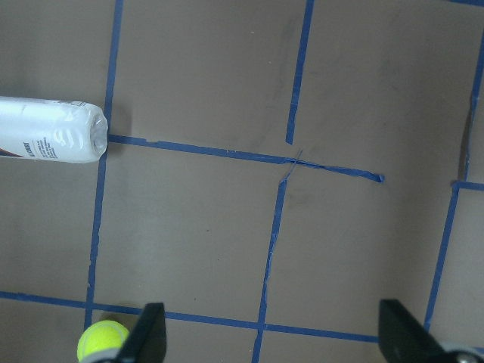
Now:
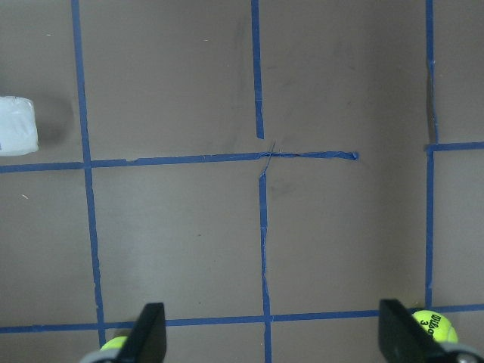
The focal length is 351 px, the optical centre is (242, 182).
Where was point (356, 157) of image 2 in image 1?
[382, 180]
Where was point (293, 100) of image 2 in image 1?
[329, 111]
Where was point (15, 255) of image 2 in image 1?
[12, 218]
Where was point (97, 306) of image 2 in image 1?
[88, 285]
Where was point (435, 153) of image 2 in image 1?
[461, 190]
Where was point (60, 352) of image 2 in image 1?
[42, 324]
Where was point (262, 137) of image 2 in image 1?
[290, 142]
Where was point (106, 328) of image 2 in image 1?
[94, 308]
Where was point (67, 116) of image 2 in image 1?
[93, 84]
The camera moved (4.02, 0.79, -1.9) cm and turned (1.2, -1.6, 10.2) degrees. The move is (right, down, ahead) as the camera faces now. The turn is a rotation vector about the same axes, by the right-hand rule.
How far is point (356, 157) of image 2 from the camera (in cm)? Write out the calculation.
Match in image 1: (382, 180)
Lens distortion: small
Without the rotation = (382, 180) rotated by (-1.2, 1.6, -10.2) degrees = (391, 161)
Disparity in x = 391 - 356 = 35 px
Pixels from centre = 391 - 242 = 149 px
Depth = (focal length · move right - pixels from centre · move ahead) / disparity = (351 · 4.02 - 149 · (-1.9)) / 35 = (1411.02 - (-283.1)) / 35 = 1694.12 / 35 = 48.4 cm
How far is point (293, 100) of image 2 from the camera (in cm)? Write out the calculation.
Match in image 1: (329, 111)
Lens distortion: small
Without the rotation = (329, 111) rotated by (-1.2, 1.6, -10.2) degrees = (326, 103)
Disparity in x = 326 - 293 = 33 px
Pixels from centre = 326 - 242 = 84 px
Depth = (focal length · move right - pixels from centre · move ahead) / disparity = (351 · 4.02 - 84 · (-1.9)) / 33 = (1411.02 - (-159.6)) / 33 = 1570.62 / 33 = 47.6 cm
